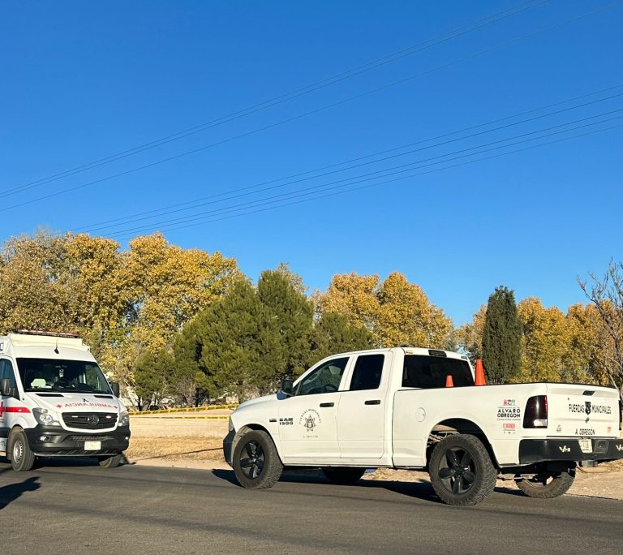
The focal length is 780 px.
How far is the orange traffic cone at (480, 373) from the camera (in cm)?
1114.8
